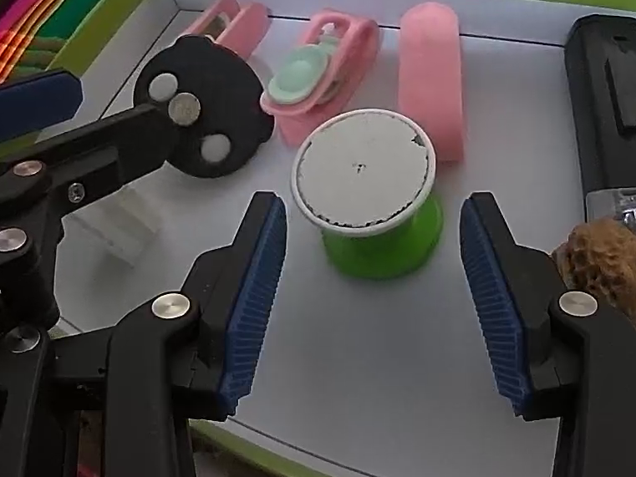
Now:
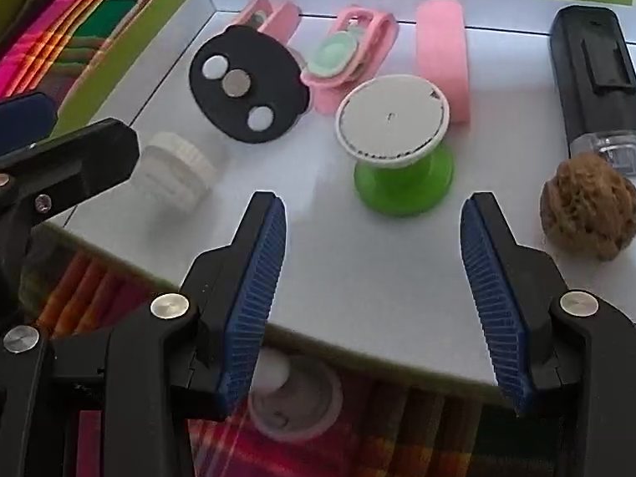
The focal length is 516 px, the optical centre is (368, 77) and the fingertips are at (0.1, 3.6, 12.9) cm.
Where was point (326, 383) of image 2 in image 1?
out of view
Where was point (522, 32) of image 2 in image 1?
[531, 43]
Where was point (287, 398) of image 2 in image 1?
out of view
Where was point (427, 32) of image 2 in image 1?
[414, 48]
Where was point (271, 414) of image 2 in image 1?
out of view
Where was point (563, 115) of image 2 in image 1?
[579, 154]
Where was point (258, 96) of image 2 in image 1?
[212, 122]
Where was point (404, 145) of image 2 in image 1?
[376, 211]
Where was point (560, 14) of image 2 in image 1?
[577, 25]
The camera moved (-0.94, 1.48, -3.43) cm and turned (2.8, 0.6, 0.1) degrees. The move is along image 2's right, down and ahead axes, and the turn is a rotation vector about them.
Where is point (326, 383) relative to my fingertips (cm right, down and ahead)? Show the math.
Same point in image 1: out of view, so can't triangulate
Depth by eye ~ 11.6 cm
Right of the camera ~ -1.1 cm
Down from the camera ~ 7.9 cm
From the fingertips = (right, down, depth) - fingertips = (-1.1, 7.9, 11.6) - (0.1, 3.6, 12.9) = (-1.2, 4.3, -1.3) cm
Between the fingers? no
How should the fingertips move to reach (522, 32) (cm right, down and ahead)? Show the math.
Same point in image 1: (531, 43)
Lens distortion: small
With the camera's turn undone = (531, 43) rotated by (-2.8, -0.6, -0.1) degrees = (525, 68)
Shift in y = 68 - 32 = 36 px
Pixels from centre = 68 - 77 = -9 px
Depth = (focal length * move down - pixels from centre * move ahead) / shift = (516 * 1.48 - (-9) * (-3.43)) / 36 = (763.68 - 30.87) / 36 = 732.81 / 36 = 20.4 cm
Right of the camera ~ 6.3 cm
Down from the camera ~ -1.8 cm
From the fingertips = (right, down, depth) - fingertips = (6.3, -1.8, 20.4) - (0.1, 3.6, 12.9) = (6.2, -5.4, 7.5) cm
Between the fingers? no
